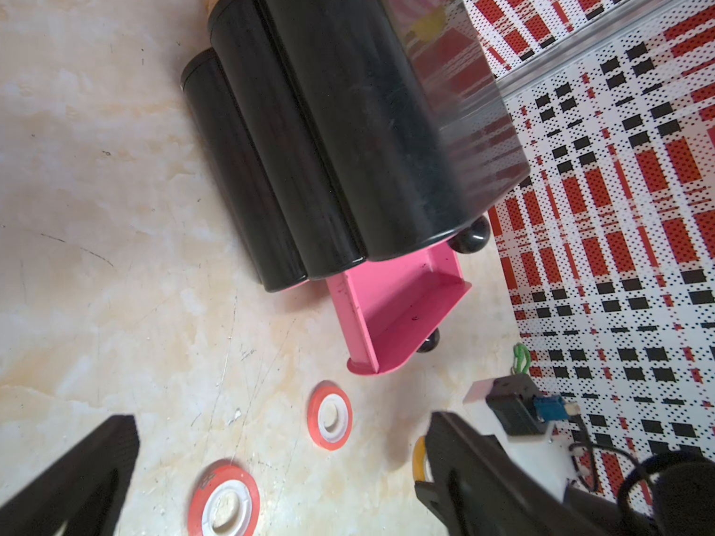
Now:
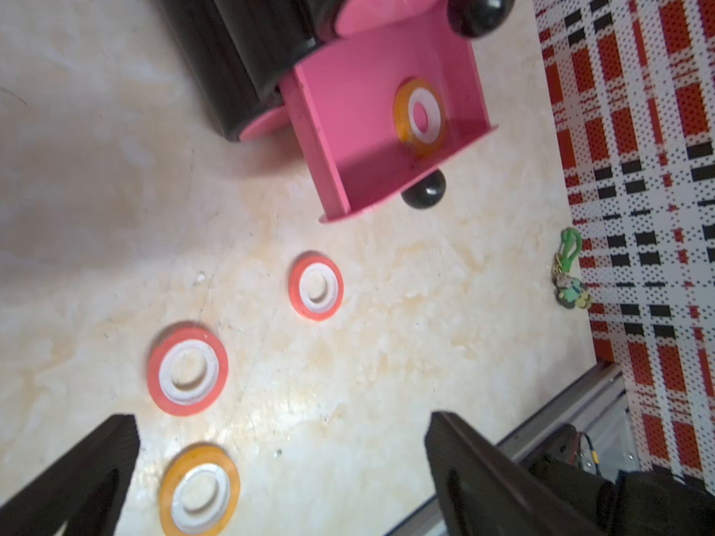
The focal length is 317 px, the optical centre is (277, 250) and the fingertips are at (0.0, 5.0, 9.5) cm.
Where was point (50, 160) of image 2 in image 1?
[126, 313]
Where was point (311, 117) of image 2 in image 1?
[351, 298]
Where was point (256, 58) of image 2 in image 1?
[315, 265]
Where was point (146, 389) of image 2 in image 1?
[187, 535]
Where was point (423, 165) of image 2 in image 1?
[426, 324]
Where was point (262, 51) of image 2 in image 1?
[322, 264]
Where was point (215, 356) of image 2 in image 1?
[248, 495]
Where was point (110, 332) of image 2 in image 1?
[160, 476]
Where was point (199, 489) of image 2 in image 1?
out of view
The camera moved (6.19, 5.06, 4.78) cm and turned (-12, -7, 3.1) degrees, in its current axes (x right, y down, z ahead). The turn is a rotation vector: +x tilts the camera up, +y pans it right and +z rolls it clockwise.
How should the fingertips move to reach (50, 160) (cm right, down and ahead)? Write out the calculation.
In image 1: (126, 313)
Lens distortion: small
With the camera's turn undone = (126, 313) rotated by (12, 7, -3.1) degrees = (175, 251)
Disparity in x = 175 − 50 = 125 px
Pixels from centre = 175 − 277 = -102 px
Depth = (focal length × move right − pixels from centre × move ahead) / disparity = (317 × 6.19 − (-102) × 4.78) / 125 = (1962.23 − (-487.56)) / 125 = 2449.79 / 125 = 19.6 cm
Right of the camera ≈ -14.1 cm
Down from the camera ≈ -5.2 cm
Offset = (right, down, depth) − fingertips = (-14.1, -5.2, 19.6) − (0.0, 5.0, 9.5) = (-14.1, -10.2, 10.1) cm
Between the fingers? no
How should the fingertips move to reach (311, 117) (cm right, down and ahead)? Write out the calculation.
In image 1: (351, 298)
Lens distortion: small, but non-square pixels can throw off triangulation
Depth ≈ 16.4 cm
Right of the camera ≈ 1.7 cm
Down from the camera ≈ -6.4 cm
Offset = (right, down, depth) − fingertips = (1.7, -6.4, 16.4) − (0.0, 5.0, 9.5) = (1.7, -11.4, 6.9) cm
Between the fingers? no
